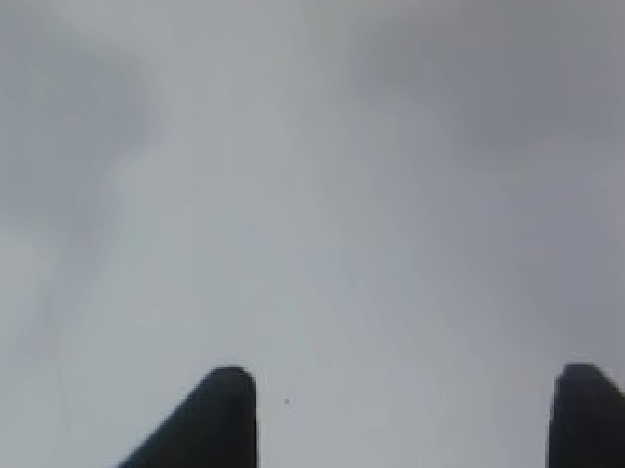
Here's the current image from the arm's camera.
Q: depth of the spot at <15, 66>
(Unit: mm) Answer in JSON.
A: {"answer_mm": 241}
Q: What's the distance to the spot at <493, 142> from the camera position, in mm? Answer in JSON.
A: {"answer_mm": 264}
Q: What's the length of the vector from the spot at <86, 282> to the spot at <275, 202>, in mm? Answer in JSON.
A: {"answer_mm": 53}
